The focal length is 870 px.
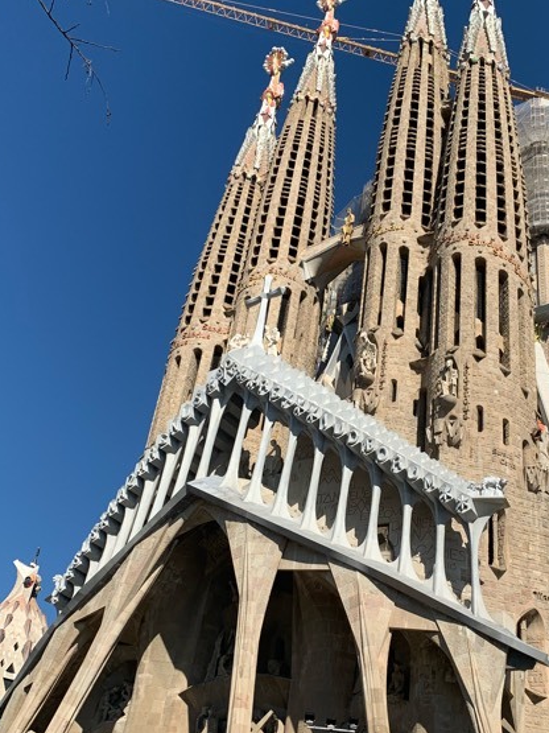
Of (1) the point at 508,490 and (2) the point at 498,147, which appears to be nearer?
(1) the point at 508,490

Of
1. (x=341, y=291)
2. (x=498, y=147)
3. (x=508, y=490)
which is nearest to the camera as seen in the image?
(x=508, y=490)

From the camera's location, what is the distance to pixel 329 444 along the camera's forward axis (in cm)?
2054

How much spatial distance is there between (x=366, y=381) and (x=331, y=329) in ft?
37.4

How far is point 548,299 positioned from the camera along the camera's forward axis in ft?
113

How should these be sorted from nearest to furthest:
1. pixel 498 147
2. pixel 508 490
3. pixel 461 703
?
pixel 461 703
pixel 508 490
pixel 498 147

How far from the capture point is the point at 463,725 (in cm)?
1738

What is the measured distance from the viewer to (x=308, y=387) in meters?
20.9

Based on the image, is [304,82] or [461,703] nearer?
[461,703]

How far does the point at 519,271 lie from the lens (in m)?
25.8

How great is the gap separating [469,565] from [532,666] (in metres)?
2.51

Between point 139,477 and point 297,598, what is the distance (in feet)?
18.9

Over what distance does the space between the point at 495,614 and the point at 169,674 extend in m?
8.52

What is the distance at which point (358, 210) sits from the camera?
1722 inches

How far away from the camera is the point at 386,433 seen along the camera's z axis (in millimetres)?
19972

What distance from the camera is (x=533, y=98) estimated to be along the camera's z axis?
43.5 meters

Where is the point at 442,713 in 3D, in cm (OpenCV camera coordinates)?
(351, 725, 1760)

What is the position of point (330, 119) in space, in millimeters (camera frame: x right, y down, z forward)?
(2514, -10882, 39254)

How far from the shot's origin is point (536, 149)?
128ft

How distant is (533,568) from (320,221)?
19.6 meters

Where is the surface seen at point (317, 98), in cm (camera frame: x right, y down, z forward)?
(195, -1190, 3964)

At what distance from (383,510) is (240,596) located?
4.59 m

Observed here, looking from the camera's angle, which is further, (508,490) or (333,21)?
(333,21)
